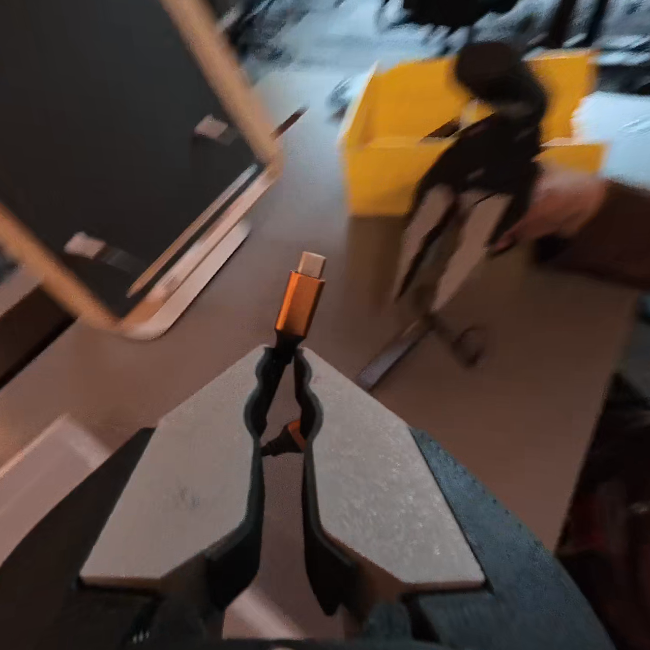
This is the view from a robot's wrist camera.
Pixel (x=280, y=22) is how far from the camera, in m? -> 3.663
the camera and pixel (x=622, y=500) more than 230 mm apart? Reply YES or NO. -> YES
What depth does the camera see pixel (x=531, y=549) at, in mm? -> 67
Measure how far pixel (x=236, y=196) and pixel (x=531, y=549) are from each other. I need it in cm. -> 49.4
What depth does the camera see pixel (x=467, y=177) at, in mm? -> 387
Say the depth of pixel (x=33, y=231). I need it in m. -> 0.342
